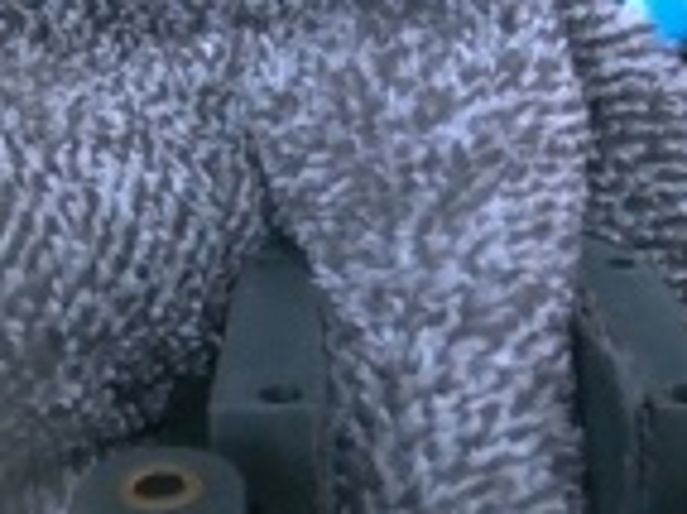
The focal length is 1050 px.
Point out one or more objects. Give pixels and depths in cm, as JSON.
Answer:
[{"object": "grey cloth", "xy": [122, 117], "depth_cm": 7.9}]

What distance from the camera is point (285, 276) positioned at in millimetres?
80

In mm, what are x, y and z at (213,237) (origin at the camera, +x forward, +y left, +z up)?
(80, 10, 1)

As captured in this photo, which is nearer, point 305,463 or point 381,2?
point 305,463

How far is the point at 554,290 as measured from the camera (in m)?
0.08

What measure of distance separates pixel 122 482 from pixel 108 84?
0.03 meters

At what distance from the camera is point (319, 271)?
7.9 centimetres

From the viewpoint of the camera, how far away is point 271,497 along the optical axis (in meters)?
0.07

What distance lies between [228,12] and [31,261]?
2.7 centimetres

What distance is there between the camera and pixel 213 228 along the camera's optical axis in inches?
3.15

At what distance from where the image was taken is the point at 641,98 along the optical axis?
89 millimetres

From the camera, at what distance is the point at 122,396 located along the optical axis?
80mm

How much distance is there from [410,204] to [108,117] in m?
0.02

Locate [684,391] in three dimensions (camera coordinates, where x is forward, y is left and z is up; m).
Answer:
(0.071, -0.023, -0.009)

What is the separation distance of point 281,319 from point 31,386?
0.060ft

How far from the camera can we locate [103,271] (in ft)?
0.25
